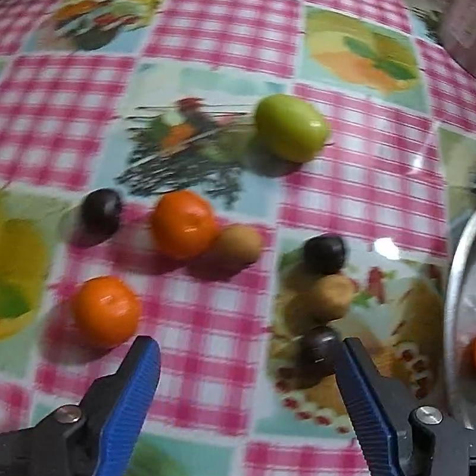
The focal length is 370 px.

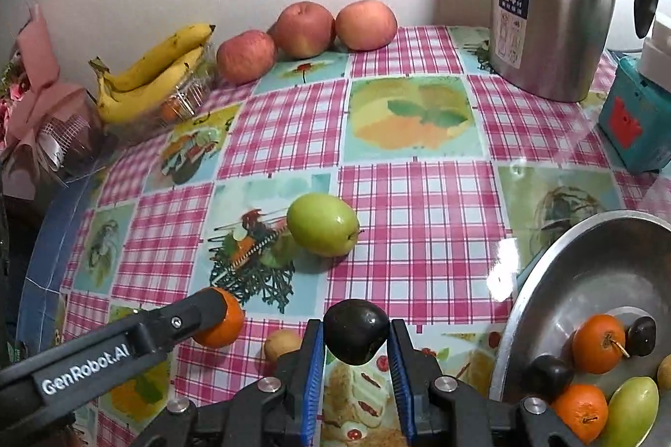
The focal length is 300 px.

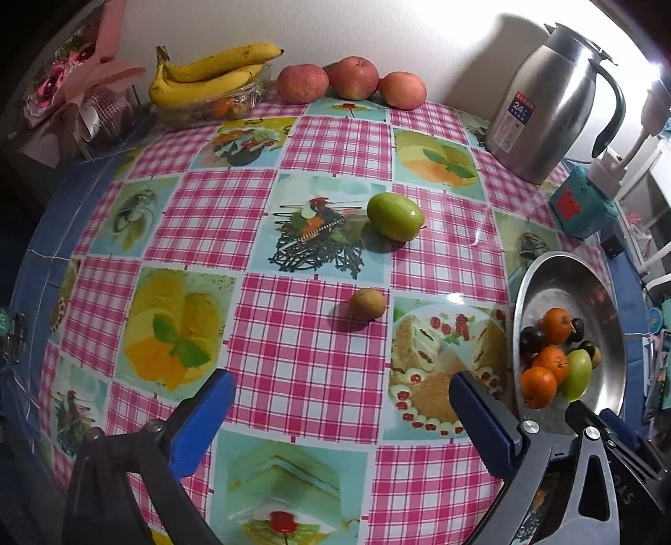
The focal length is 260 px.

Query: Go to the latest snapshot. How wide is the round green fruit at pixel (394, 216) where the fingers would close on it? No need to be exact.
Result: Maybe 5 cm.
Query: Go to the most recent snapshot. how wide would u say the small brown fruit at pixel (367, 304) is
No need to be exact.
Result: My estimate is 3 cm.
